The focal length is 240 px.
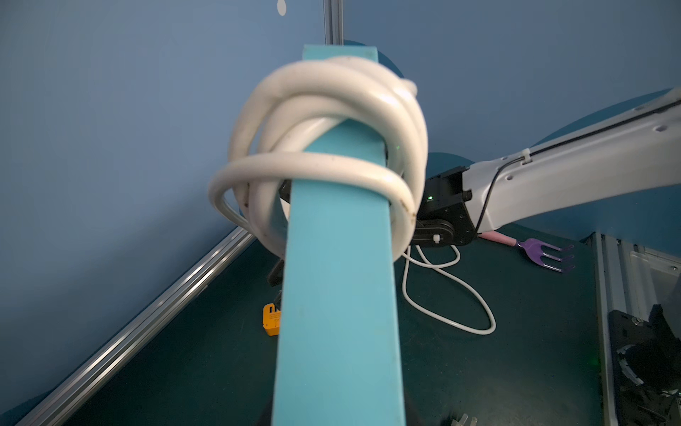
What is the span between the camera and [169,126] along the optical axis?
0.365m

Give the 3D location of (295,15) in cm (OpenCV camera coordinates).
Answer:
(-8.1, -40.4, 48.0)

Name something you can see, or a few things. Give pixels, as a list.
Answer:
- white cord (317, 111)

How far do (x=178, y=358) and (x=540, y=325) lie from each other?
2.206 feet

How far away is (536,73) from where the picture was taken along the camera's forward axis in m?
0.451

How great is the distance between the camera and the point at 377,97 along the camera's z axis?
0.067 metres

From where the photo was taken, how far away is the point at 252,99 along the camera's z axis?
0.072 m

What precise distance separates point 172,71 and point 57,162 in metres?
0.178

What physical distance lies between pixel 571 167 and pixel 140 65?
49.1cm

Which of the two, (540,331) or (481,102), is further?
(481,102)

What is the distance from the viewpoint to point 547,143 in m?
0.242

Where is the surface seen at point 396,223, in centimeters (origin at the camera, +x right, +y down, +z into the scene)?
(2.0, -0.2, 7.9)

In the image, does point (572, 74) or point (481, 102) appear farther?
point (481, 102)

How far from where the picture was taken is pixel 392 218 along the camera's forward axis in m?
0.077

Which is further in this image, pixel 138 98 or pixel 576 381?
pixel 576 381

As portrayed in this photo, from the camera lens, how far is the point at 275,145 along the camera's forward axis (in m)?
0.077

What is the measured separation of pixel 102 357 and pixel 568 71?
89.7 centimetres

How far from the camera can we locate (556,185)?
215mm
